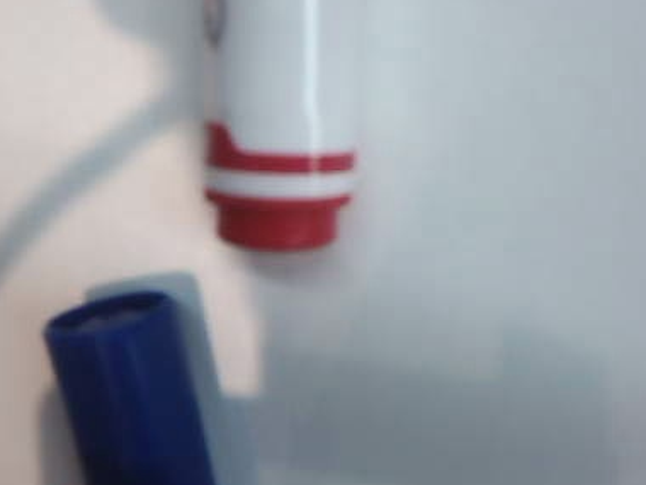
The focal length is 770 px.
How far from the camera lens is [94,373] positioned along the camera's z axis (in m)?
0.08

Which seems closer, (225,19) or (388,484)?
(225,19)

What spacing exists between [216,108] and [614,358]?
5.0 centimetres

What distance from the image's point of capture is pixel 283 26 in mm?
69

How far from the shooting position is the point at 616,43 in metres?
0.08

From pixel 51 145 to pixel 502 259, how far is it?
0.170 ft

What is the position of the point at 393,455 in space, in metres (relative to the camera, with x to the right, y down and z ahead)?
(0.008, 0.025, 0.091)

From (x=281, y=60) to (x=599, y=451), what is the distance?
0.06 meters

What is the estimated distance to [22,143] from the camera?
0.09 m

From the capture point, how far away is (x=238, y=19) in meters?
0.07

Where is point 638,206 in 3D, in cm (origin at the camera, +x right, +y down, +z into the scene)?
(3.2, -0.3, 8.1)

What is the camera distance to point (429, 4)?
3.13 inches

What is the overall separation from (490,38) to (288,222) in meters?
0.03

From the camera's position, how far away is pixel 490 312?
86mm

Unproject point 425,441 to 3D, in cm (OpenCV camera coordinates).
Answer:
(1.2, 2.3, 9.0)

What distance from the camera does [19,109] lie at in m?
0.09

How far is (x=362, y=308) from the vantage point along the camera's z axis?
8.7 cm

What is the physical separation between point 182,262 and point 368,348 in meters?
0.02

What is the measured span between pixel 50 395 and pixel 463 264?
54mm
